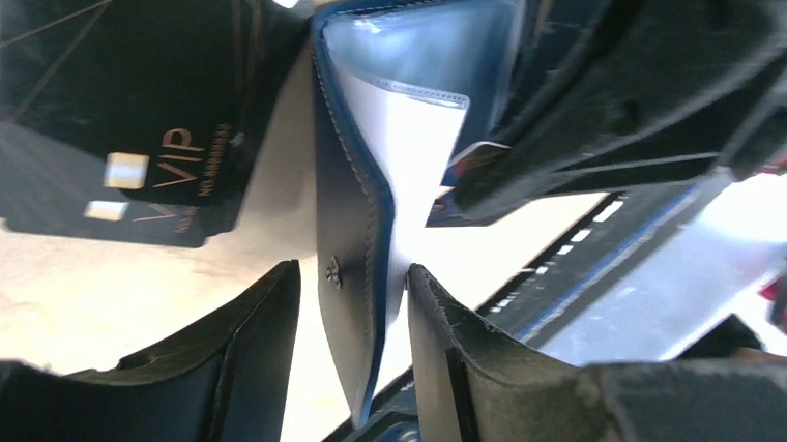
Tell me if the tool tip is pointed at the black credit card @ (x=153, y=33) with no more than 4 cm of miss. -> No.
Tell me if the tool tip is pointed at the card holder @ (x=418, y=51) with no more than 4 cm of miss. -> No.
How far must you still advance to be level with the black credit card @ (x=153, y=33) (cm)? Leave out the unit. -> 1.5
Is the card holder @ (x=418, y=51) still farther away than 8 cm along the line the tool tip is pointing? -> No.
